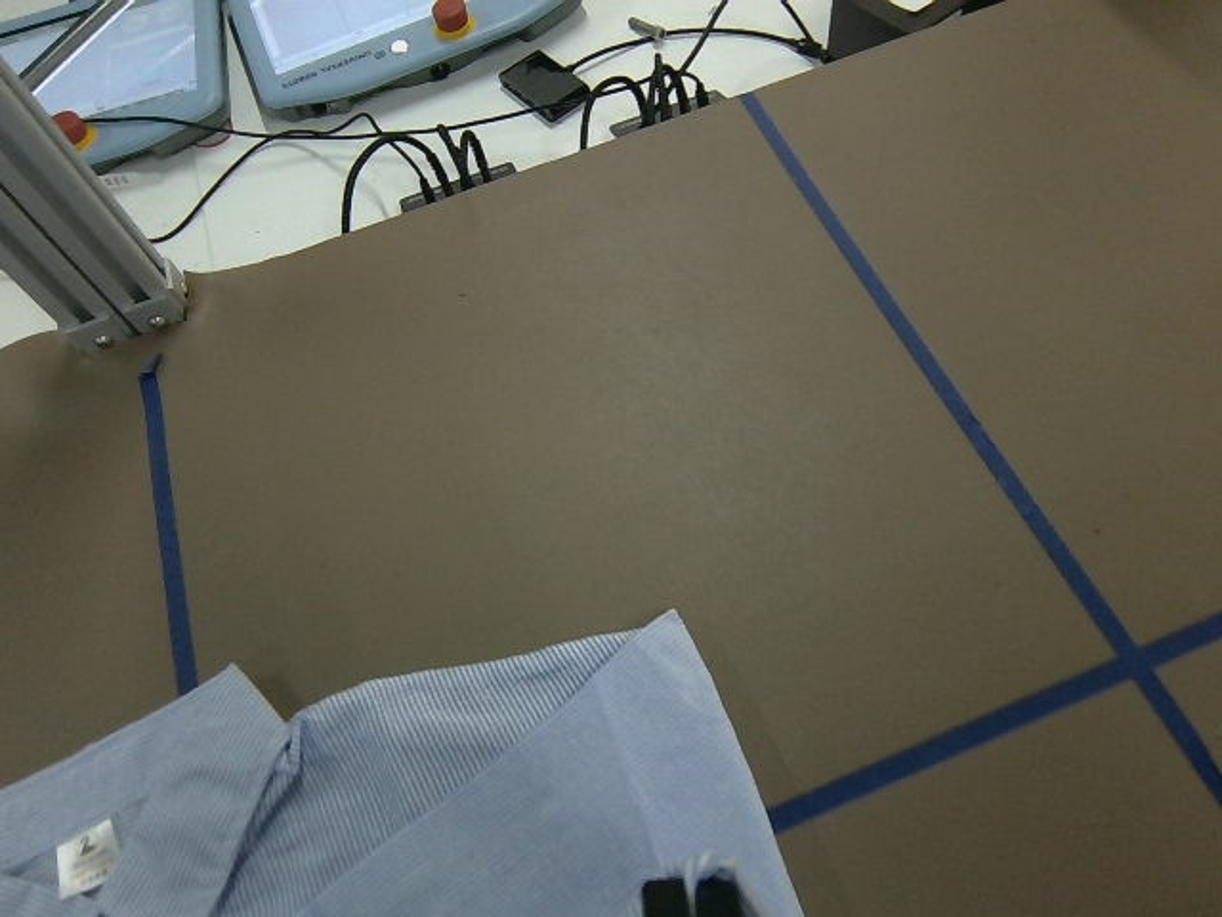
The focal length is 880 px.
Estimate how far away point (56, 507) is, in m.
0.472
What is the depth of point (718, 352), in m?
0.475
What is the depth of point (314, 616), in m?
0.425
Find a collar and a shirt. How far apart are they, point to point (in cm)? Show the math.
Collar: at (197, 759), depth ~ 39.2 cm
Shirt: at (554, 778), depth ~ 37.2 cm
Offset across the image ~ 16.0 cm
Depth offset = 39.2 - 37.2 = 2.0 cm
Total distance = sqrt(offset across the image**2 + depth offset**2) = sqrt(16.0**2 + 2.0**2) = 16.1 cm
